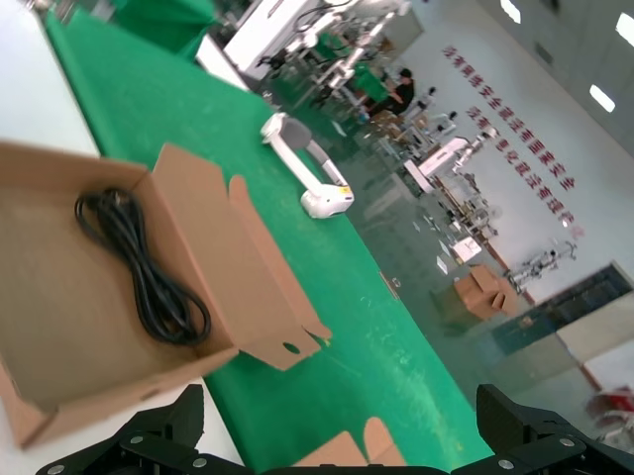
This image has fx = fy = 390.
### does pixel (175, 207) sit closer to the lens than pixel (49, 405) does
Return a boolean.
false

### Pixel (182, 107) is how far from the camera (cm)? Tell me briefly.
Maybe 68.7 cm.

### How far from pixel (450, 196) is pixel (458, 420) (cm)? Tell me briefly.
I'd say 549.6 cm.

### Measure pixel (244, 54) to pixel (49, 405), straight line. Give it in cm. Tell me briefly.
They're about 253.8 cm apart.

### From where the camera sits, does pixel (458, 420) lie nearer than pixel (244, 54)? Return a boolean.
true

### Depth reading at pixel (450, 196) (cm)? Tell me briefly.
Approximately 585.1 cm.

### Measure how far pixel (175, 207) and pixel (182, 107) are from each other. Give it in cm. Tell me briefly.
Somewhere around 31.5 cm.

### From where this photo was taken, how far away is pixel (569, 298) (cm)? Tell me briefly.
I'd say 551.5 cm.

